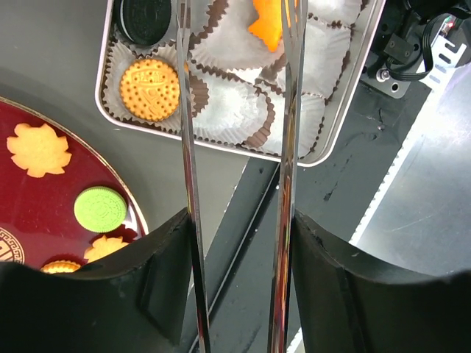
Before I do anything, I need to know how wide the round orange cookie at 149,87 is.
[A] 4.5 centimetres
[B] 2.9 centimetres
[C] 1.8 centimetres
A
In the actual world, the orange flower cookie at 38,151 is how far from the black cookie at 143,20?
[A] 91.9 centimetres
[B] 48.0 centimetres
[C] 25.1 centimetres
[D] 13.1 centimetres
D
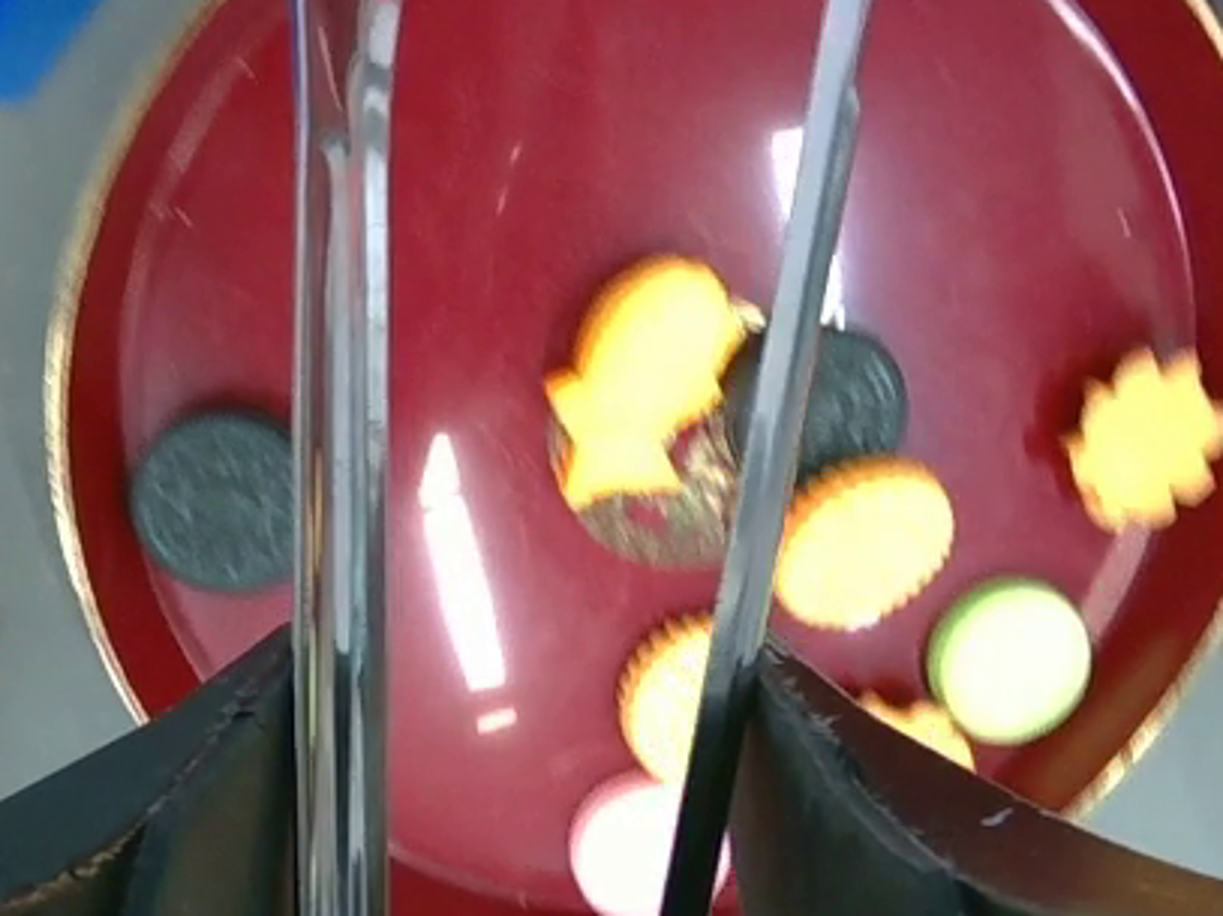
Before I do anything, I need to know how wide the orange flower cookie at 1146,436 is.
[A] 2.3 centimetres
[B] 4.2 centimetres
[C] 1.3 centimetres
B
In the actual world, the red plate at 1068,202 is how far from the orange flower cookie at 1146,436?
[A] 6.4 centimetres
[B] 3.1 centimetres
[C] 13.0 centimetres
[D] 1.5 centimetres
A
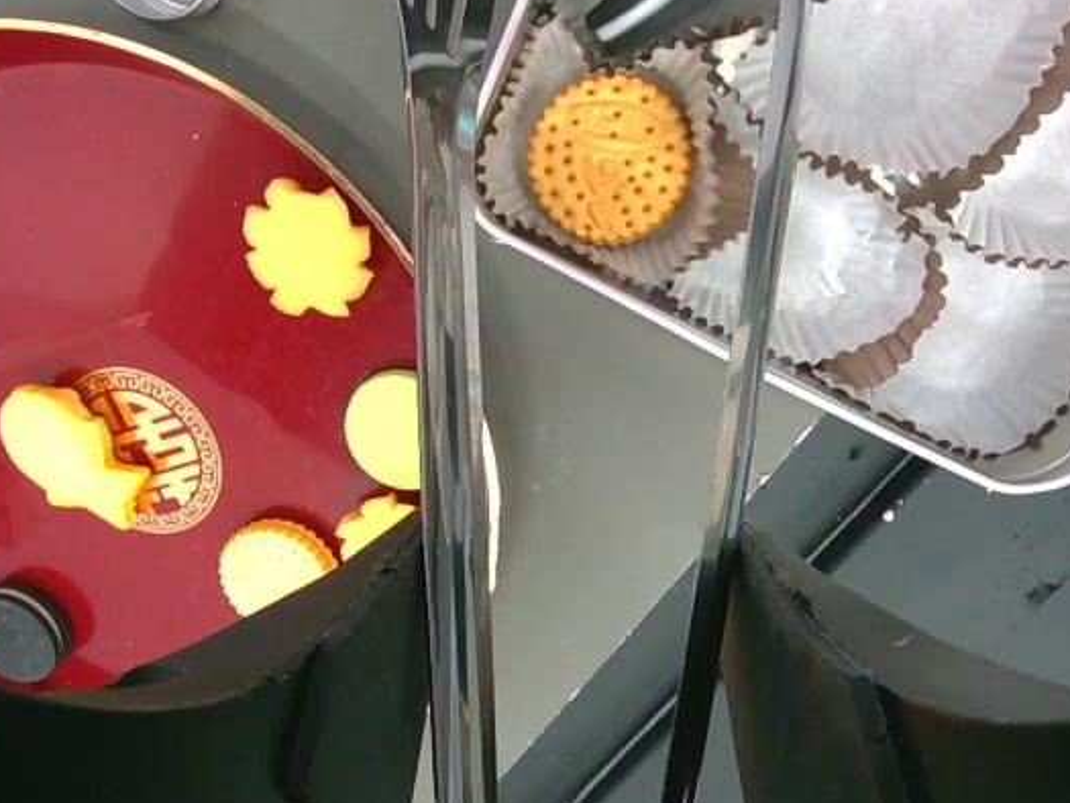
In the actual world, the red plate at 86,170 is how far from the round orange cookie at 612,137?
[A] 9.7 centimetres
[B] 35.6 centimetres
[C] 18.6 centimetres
C
